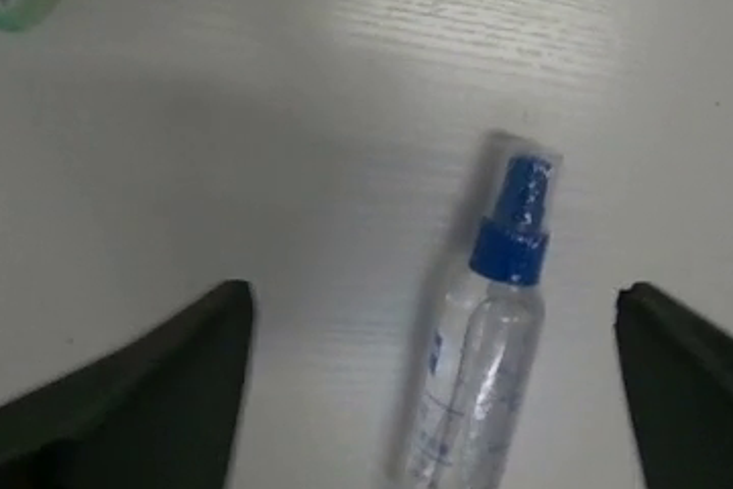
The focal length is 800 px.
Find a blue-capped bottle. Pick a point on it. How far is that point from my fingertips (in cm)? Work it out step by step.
Where the fingertips would meet: pixel (431, 293), depth ≈ 14.9 cm
Blue-capped bottle: pixel (493, 308), depth ≈ 24.2 cm
Ahead = object depth - fingertip depth = 24.2 - 14.9 = 9.3 cm
Right of the fingertips ≈ 1.7 cm
Down from the fingertips ≈ 1.8 cm
Distance = sqrt(ahead^2 + right^2 + down^2) = sqrt(9.3^2 + 1.7^2 + 1.8^2) = 9.6 cm
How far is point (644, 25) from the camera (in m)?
0.257
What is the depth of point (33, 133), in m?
0.230
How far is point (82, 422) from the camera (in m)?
0.081
